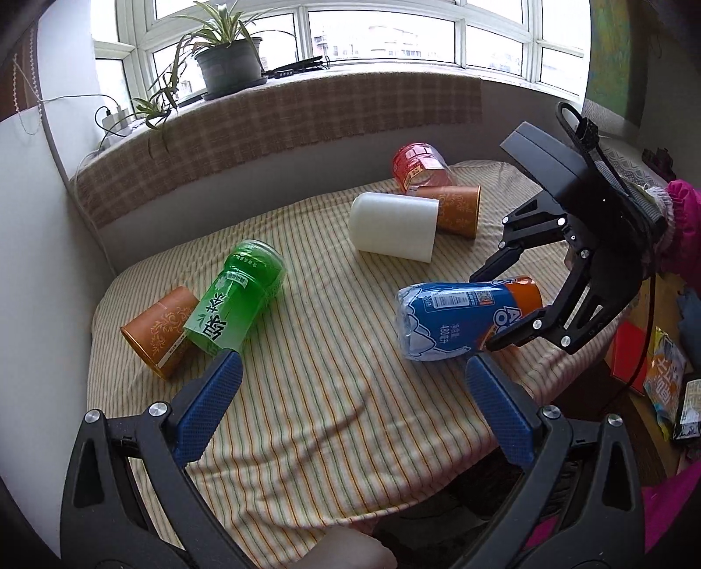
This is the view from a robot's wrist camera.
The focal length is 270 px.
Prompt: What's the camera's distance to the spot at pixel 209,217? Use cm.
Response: Approx. 47.1 cm.

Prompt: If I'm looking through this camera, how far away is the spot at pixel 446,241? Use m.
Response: Approx. 0.338 m.

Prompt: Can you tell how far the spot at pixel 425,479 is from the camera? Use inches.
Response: Approx. 6.2 in.

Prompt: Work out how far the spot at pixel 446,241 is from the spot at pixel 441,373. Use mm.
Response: Approx. 182 mm.

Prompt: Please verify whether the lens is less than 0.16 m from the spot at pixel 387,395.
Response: No.

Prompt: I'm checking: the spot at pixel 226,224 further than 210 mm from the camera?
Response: Yes.

